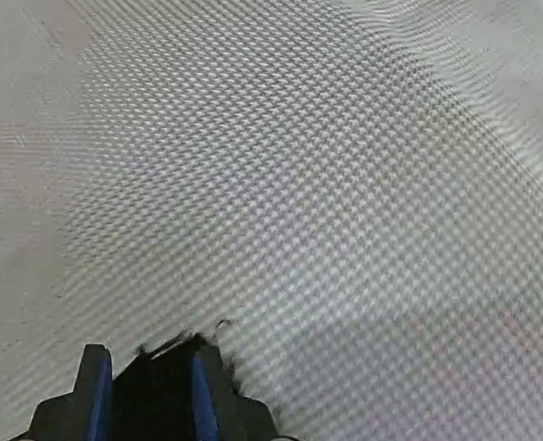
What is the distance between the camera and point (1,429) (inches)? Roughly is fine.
5 in from the camera.
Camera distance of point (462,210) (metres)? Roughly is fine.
Maybe 0.13 m.
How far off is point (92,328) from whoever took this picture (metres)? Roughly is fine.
It's 0.14 m away.
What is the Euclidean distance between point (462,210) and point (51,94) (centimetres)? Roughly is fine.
It's about 16 cm.
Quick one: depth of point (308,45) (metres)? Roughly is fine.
Estimated at 0.16 m.
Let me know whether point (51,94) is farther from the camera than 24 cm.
No.
